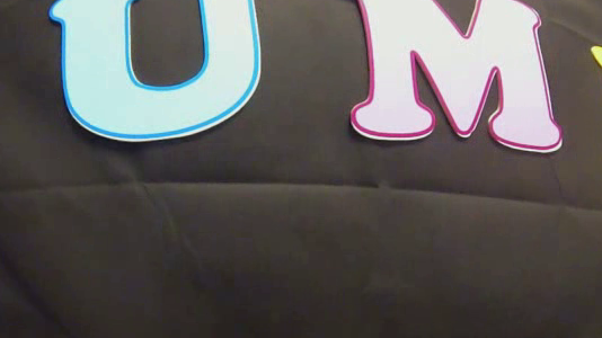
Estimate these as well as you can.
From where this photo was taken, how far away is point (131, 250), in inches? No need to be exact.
18 in from the camera.

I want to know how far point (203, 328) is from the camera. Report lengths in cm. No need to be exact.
Somewhere near 46 cm.

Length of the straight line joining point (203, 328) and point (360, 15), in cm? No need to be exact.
Best guess: 56 cm.

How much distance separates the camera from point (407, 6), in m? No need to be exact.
Its depth is about 0.48 m.

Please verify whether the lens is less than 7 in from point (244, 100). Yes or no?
no

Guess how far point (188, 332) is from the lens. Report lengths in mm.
Around 462 mm.

